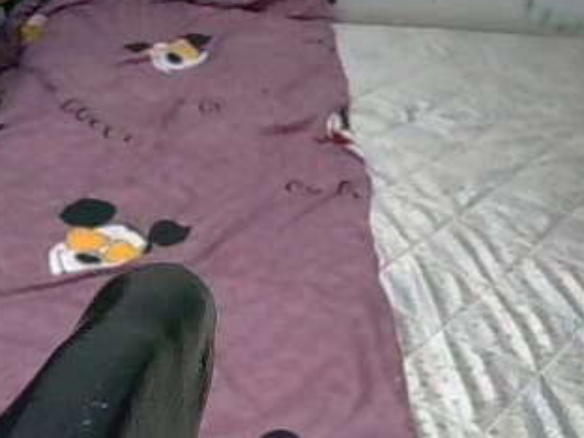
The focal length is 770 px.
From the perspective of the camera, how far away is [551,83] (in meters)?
1.237

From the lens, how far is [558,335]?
0.682 meters

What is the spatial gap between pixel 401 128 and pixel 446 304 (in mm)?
389

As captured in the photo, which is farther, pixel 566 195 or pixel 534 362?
pixel 566 195

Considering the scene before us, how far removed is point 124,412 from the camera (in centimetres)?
6.8

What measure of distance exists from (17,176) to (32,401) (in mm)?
823

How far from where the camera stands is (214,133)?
939mm

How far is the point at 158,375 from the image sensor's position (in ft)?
0.254

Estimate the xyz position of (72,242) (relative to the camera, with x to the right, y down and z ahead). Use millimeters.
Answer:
(-211, 23, 753)

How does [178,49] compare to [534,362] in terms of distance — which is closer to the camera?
[534,362]

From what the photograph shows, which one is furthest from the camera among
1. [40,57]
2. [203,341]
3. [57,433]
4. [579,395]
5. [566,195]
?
[40,57]

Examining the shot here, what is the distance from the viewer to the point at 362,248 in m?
0.765

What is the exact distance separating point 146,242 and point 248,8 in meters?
0.648

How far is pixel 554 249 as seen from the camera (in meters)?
0.807

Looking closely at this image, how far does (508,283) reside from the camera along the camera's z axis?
74.8cm

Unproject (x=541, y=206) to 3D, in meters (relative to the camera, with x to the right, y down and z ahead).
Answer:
(0.298, -0.015, 0.886)

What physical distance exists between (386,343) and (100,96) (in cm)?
54.4

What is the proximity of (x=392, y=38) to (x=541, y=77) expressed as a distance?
274 millimetres

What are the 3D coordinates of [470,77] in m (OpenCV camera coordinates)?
(0.291, -0.231, 1.234)

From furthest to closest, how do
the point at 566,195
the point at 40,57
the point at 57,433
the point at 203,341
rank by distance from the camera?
the point at 40,57 > the point at 566,195 > the point at 203,341 > the point at 57,433

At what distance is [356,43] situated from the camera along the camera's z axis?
51.87 inches

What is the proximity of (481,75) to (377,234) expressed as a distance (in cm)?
54.9
